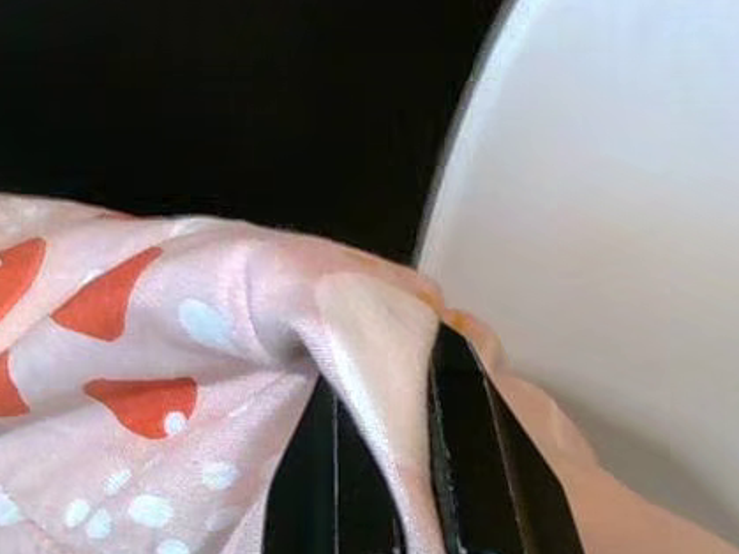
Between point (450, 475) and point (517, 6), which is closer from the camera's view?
point (450, 475)

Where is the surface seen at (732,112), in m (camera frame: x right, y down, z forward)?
(0.177, -0.081, 0.355)

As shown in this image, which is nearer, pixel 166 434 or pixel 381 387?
pixel 381 387

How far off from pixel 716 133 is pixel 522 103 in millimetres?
97

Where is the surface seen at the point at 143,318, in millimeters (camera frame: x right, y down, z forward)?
(-39, 7, 123)

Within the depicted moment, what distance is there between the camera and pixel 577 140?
39.0 centimetres

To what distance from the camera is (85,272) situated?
15.5cm

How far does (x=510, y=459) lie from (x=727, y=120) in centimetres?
33.5

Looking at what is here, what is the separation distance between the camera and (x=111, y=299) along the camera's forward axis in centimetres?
12.8

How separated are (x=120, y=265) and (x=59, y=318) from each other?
19mm

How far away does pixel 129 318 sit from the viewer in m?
0.125

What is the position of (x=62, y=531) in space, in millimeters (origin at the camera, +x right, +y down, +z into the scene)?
(-62, 52, 145)

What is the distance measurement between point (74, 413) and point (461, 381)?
0.306 feet

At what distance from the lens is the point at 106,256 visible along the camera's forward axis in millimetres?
153

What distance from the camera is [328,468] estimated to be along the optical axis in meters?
0.077

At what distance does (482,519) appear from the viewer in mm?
73

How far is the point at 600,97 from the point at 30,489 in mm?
330

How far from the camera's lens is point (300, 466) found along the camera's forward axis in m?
0.078

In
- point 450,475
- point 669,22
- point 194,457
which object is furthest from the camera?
point 669,22

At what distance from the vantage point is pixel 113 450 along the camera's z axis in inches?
5.38

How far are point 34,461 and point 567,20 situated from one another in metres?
0.331

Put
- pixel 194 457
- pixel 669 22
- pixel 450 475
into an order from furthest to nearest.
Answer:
pixel 669 22 > pixel 194 457 > pixel 450 475

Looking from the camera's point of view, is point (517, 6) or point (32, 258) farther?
point (517, 6)
